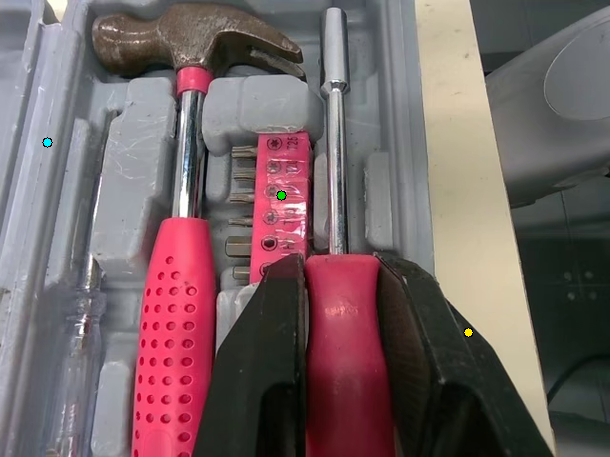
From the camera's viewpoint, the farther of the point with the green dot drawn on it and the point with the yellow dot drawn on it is the point with the green dot drawn on it.
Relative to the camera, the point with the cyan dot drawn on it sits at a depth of 0.116 meters.
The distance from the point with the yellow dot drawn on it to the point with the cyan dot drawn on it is 0.129 meters.
